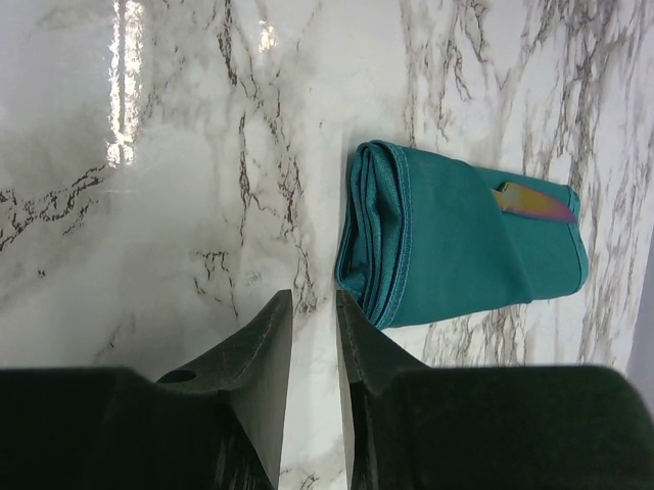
**Question:** From the camera's point of view, is the spot at pixel (462, 293) or the spot at pixel (8, 334) farther away?
[A] the spot at pixel (462, 293)
[B] the spot at pixel (8, 334)
**Answer:** A

**Question:** From the camera's point of view, is the spot at pixel (312, 426) or the spot at pixel (255, 397) farther away?
[A] the spot at pixel (312, 426)
[B] the spot at pixel (255, 397)
**Answer:** A

**Question:** Distance of the spot at pixel (195, 52) relative to the spot at pixel (255, 397)?
[A] 11.1 cm
[B] 19.7 cm
[C] 35.0 cm
[D] 62.3 cm
**Answer:** A

**Question:** Find the distance between the spot at pixel (8, 334) and the spot at pixel (230, 262).
[A] 3.4 cm
[B] 13.6 cm
[C] 6.8 cm
**Answer:** C

